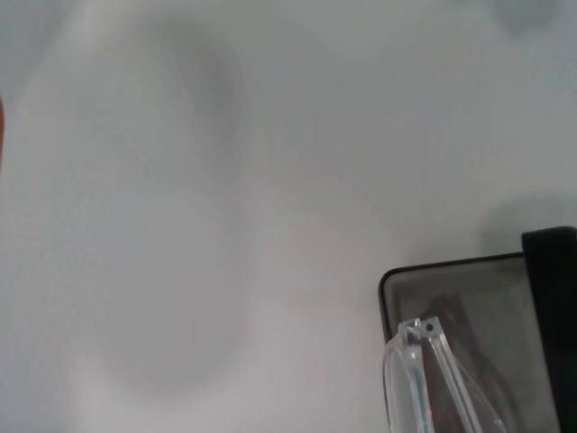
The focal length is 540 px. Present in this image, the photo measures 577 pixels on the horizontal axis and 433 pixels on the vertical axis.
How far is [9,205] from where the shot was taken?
26.2cm

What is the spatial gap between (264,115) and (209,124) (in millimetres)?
27

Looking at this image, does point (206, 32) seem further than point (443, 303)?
Yes

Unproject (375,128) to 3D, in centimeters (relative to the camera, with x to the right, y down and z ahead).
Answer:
(3.8, -4.3, 25.9)

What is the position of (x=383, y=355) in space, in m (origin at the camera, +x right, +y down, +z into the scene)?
(0.038, 0.059, 0.235)

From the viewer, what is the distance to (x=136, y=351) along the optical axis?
0.24m

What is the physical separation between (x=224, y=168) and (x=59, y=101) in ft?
0.30

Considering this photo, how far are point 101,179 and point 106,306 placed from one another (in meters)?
0.06

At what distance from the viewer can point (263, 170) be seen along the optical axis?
25.8cm

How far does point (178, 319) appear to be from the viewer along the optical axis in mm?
245

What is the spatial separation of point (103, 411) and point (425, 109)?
20.0cm

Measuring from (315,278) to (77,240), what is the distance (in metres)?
0.11

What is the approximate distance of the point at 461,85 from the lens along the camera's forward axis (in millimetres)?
260

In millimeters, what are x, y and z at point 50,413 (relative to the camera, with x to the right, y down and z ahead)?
(-107, 85, 240)

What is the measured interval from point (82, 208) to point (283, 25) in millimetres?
133

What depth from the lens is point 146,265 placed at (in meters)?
0.25

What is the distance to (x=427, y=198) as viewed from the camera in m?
0.25

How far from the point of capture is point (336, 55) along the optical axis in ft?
0.88

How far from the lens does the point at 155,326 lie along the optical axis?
0.24 m
